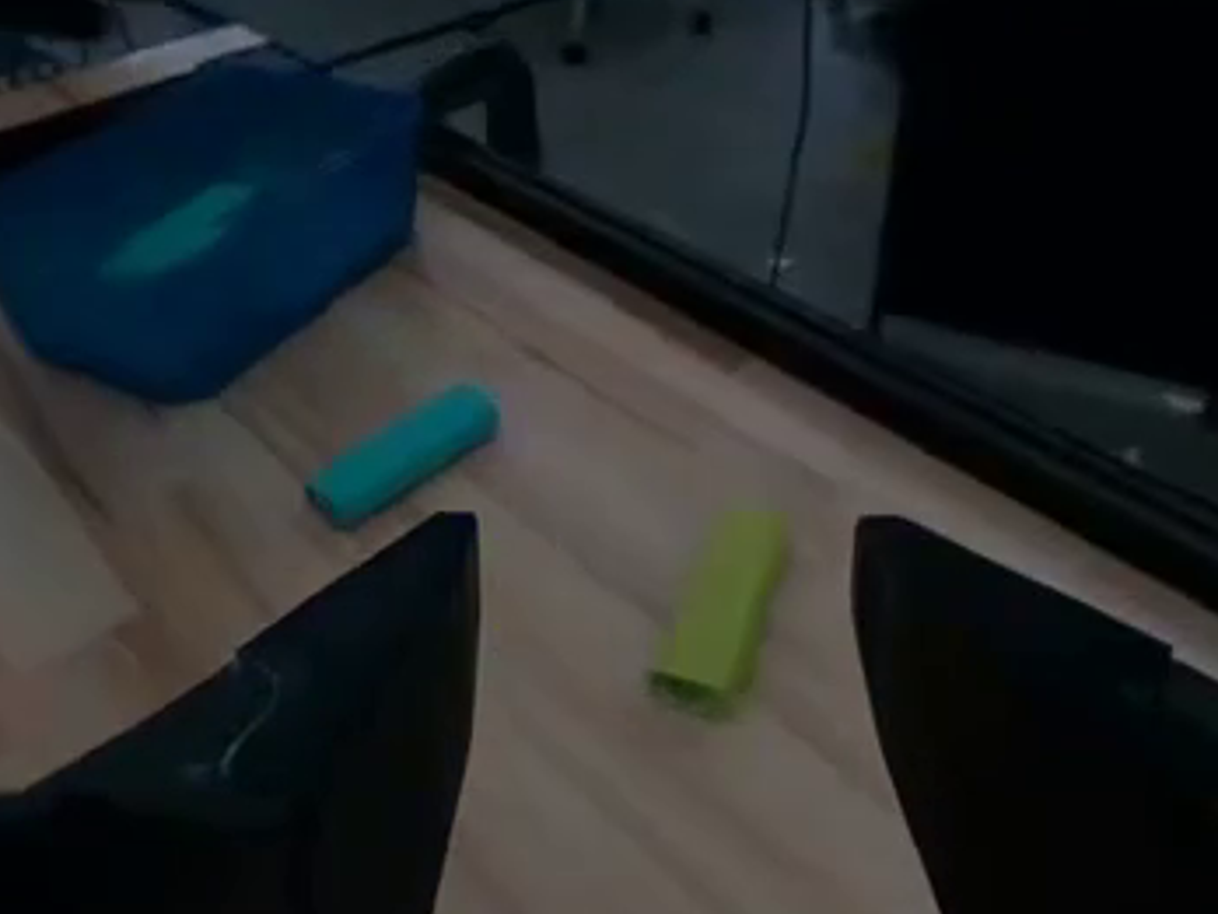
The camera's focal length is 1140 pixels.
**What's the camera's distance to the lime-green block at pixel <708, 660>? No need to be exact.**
33 cm.

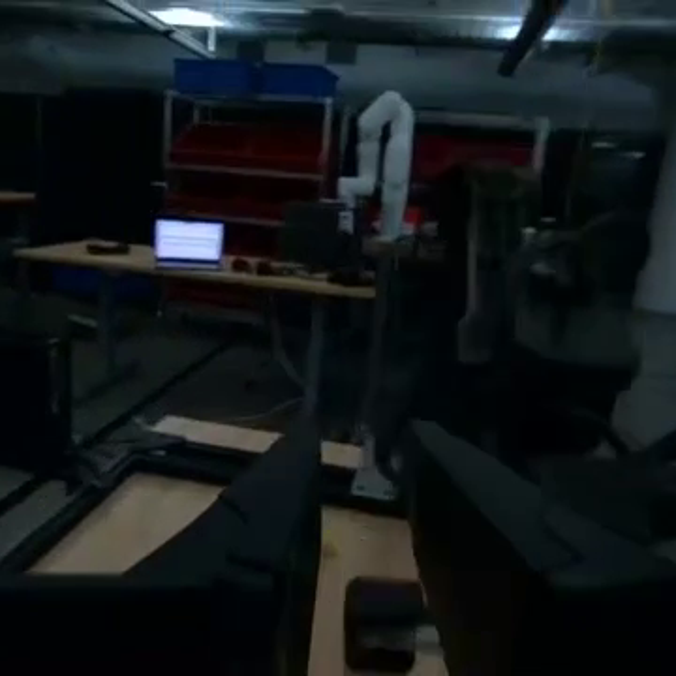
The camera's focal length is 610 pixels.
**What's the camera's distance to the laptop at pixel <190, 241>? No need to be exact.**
291 cm.

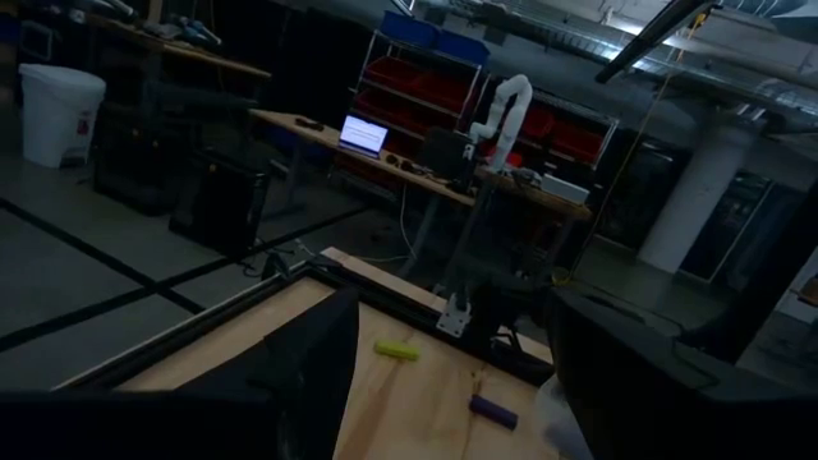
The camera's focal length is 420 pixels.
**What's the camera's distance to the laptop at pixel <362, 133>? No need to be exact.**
293 cm.

